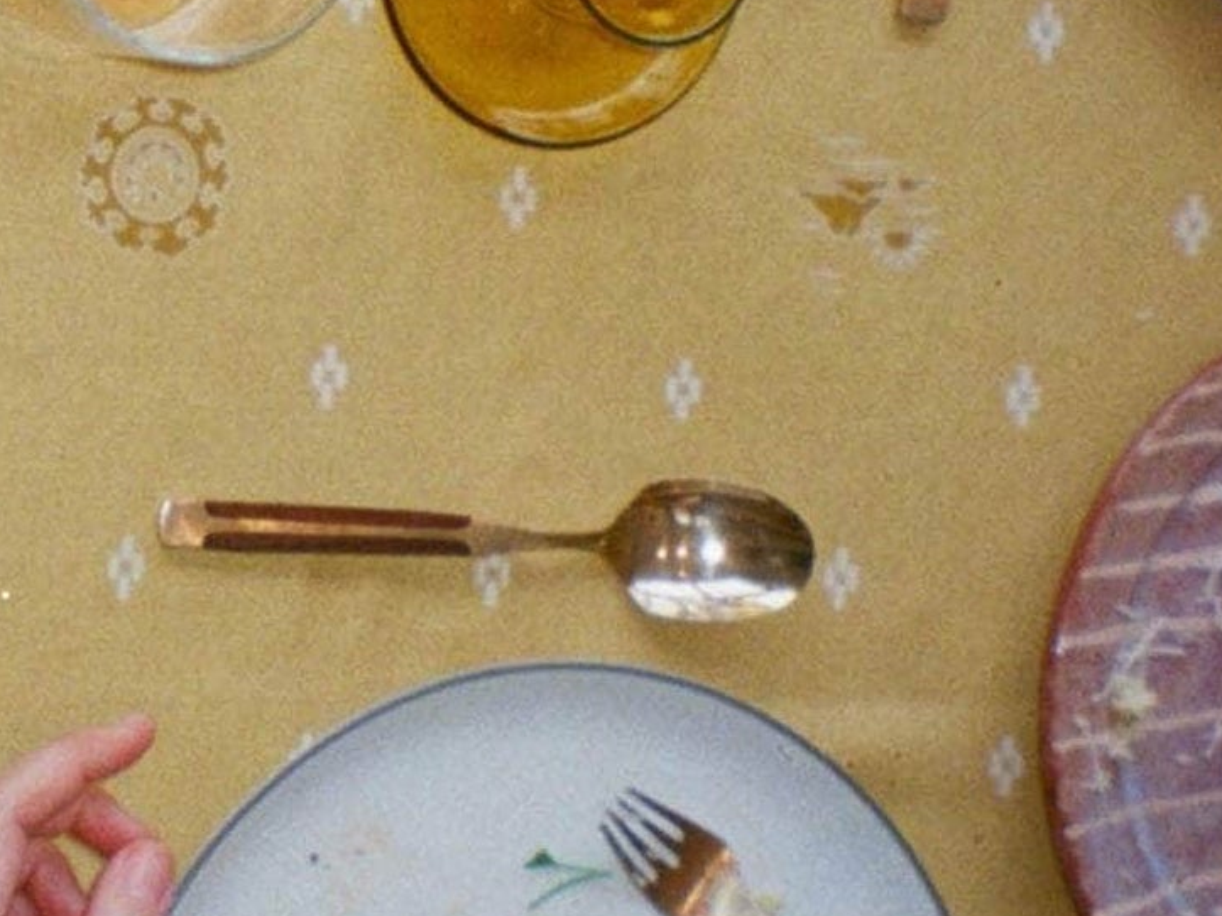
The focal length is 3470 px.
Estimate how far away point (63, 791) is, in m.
0.806
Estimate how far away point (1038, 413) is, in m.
0.913
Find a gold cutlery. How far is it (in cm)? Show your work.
Location: (641, 541)
Endpoints: (158, 521), (812, 555)
Size in pixels = sqrt((812 - 158)**2 + (555 - 521)**2) = 655 px
Real size ~ 16.5 cm
Distance from the camera = focal length * real size / size in pixels = 3470 * 16.5 / 655 = 87.4 cm
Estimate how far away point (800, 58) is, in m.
0.896
